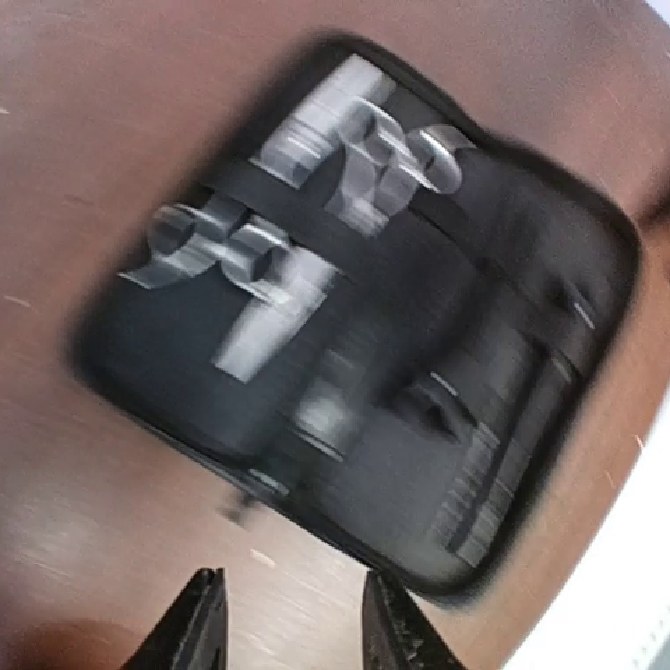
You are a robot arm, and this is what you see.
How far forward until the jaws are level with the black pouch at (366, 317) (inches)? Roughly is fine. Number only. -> 5
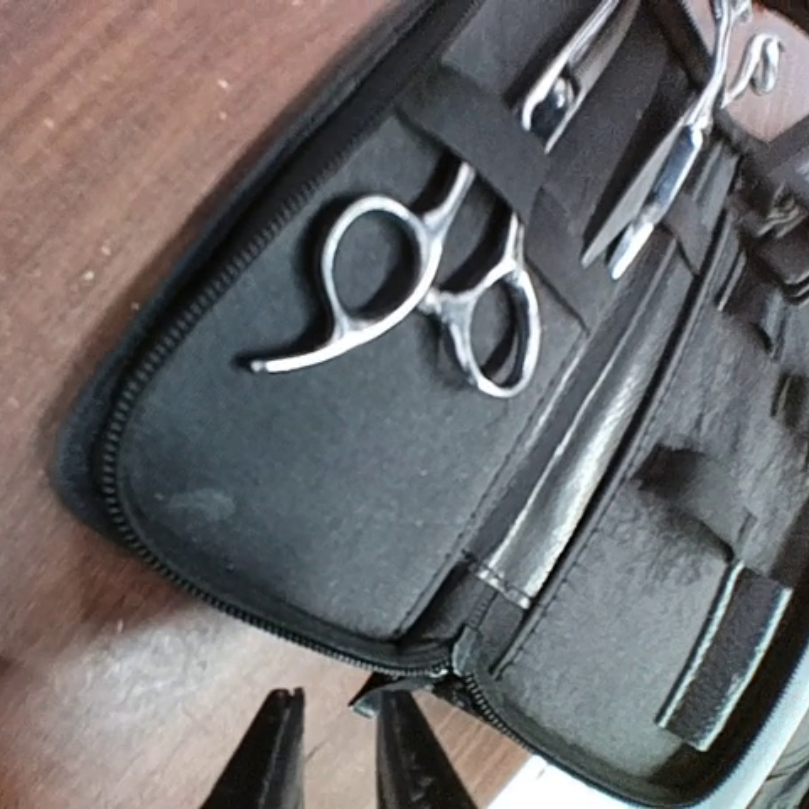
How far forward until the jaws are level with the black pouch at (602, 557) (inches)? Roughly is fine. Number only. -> 3
